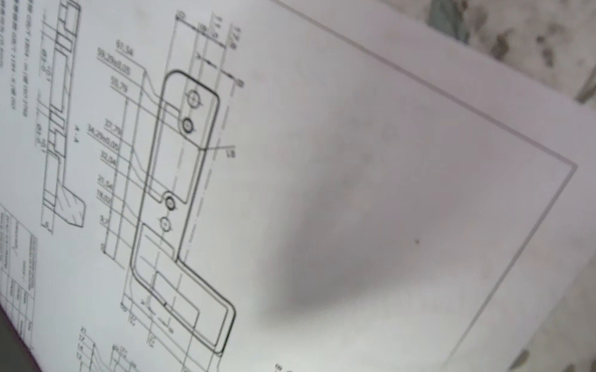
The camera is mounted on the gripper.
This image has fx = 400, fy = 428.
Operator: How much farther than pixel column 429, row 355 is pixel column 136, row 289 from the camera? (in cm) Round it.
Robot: 6
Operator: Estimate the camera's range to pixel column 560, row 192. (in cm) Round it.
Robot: 7
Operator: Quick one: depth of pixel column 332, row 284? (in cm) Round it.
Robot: 11
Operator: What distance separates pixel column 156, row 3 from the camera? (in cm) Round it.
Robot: 12
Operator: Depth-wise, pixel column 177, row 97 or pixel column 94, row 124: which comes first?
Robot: pixel column 177, row 97
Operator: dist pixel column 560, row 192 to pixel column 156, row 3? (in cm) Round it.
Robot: 11
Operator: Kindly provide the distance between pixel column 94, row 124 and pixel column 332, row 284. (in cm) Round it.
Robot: 10
